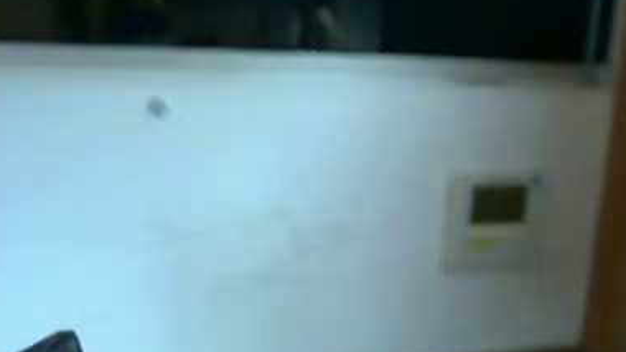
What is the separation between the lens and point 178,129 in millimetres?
576

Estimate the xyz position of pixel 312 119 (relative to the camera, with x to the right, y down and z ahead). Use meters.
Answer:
(0.000, -0.064, 0.597)

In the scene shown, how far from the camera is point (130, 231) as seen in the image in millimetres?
594

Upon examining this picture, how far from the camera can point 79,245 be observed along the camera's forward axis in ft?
1.93

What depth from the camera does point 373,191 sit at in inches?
24.82

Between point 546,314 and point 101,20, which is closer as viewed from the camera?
point 101,20

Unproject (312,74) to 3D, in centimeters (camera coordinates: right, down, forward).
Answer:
(0.0, -11.1, 58.6)

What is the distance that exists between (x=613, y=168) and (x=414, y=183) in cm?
27.2

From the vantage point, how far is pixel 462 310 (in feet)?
2.27

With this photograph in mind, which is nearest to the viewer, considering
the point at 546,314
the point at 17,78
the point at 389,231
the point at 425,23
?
the point at 17,78

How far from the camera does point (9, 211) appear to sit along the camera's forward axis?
1.861 feet

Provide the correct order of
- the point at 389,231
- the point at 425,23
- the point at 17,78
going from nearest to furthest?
the point at 17,78 → the point at 425,23 → the point at 389,231

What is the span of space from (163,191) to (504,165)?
40.6 cm

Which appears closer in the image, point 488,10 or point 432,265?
point 488,10

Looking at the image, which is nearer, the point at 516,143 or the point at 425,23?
the point at 425,23

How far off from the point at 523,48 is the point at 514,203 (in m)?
0.19

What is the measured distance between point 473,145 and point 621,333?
311 mm

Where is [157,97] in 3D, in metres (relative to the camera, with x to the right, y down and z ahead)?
(-0.161, -0.082, 0.565)

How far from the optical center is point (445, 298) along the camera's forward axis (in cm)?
68.4

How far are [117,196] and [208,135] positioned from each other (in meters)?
0.12

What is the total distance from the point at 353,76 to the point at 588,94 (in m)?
0.31

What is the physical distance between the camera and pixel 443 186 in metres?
0.65

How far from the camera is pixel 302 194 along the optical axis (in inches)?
24.29
